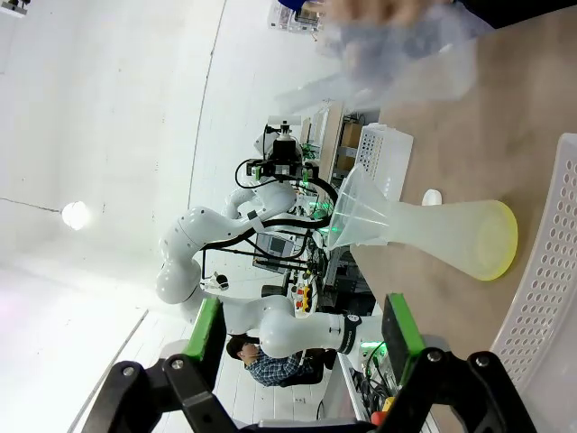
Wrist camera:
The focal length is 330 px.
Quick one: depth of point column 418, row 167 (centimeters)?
65.2 centimeters

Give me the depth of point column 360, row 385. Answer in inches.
38.8 inches

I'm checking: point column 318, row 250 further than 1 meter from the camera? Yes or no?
yes

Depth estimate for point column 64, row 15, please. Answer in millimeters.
3550 millimeters

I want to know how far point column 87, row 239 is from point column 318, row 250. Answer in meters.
4.414 meters

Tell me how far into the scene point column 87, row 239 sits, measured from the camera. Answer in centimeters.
477.7 centimeters

